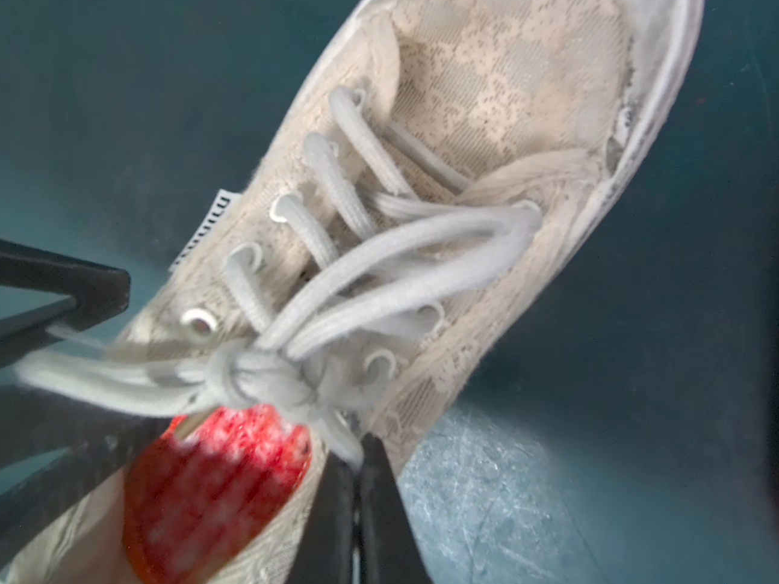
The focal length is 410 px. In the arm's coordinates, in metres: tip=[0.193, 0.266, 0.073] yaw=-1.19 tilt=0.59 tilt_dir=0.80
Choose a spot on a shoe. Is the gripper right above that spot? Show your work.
Shoe: pixel (480, 107)
Spot straight below the gripper: (400, 389)
Error right in the picture ≈ 0.030 m
Error up in the picture ≈ 0.093 m
Picture right, in the arm's axes = (cos(yaw), sin(yaw)) = (cos(-1.19), sin(-1.19)) = (0.372, -0.928)
Picture up, in the arm's axes = (-sin(yaw), cos(yaw)) = (0.928, 0.372)
Move = error right × picture right + error up × picture up = 0.030 × (0.372, -0.928) + 0.093 × (0.928, 0.372) = (0.097, 0.007) m
Target = tip + move = (0.193, 0.266) + (0.097, 0.007) = (0.290, 0.273) m
Distance to move = √(0.097² + 0.007²) = 0.097 m
Lined up (within 0.02 m)? 0.097 ≥ 0.02, so no
